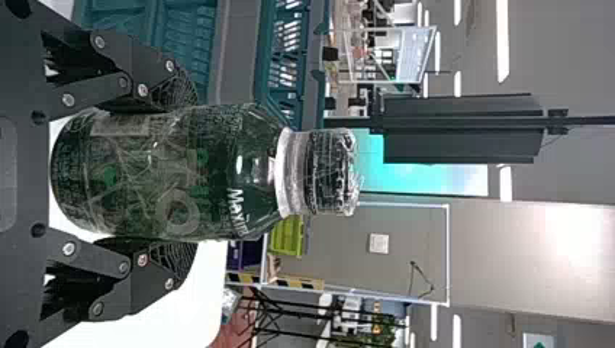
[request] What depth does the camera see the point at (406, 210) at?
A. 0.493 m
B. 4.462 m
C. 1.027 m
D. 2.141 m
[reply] D. 2.141 m
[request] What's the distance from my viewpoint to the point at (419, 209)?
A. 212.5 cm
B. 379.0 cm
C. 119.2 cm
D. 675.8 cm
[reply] A. 212.5 cm
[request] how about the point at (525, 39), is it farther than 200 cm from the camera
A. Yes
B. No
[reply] A. Yes
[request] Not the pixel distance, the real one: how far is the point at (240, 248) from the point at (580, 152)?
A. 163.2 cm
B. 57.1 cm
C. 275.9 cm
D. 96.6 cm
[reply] C. 275.9 cm
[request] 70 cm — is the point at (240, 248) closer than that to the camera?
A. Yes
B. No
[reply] B. No
